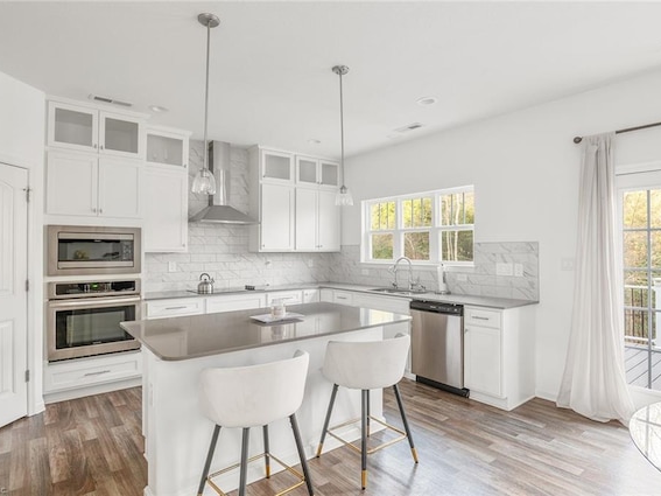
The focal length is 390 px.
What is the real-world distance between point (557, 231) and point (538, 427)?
1.68 meters

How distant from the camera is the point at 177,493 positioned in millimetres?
2069

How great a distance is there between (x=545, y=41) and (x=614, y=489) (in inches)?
107

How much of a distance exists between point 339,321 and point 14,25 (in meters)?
2.68

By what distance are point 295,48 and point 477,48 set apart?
3.97 feet

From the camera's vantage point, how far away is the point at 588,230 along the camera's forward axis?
3.23m

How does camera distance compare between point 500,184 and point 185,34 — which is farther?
point 500,184

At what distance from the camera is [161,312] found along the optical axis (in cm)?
412

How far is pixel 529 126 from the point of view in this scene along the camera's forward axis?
3.72 m

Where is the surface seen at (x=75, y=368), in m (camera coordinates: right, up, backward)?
(-2.31, -1.09, -3.63)

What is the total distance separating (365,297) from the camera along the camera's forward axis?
4679 millimetres

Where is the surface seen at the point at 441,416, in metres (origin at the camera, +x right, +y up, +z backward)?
(0.91, -1.38, -3.23)

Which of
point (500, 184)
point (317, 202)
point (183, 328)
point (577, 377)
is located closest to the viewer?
point (183, 328)

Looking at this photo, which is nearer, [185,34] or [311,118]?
[185,34]

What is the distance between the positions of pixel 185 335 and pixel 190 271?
9.39 ft

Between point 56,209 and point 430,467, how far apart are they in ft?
12.0

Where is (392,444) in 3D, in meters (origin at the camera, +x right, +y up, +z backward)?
(0.41, -1.30, -2.61)

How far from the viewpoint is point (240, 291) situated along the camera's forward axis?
188 inches

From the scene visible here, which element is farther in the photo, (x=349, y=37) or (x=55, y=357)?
(x=55, y=357)

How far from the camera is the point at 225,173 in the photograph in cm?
500

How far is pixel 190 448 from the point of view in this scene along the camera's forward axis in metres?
2.11

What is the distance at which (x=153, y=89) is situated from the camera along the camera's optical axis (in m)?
3.34

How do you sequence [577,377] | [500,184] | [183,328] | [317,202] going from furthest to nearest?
[317,202] > [500,184] > [577,377] > [183,328]
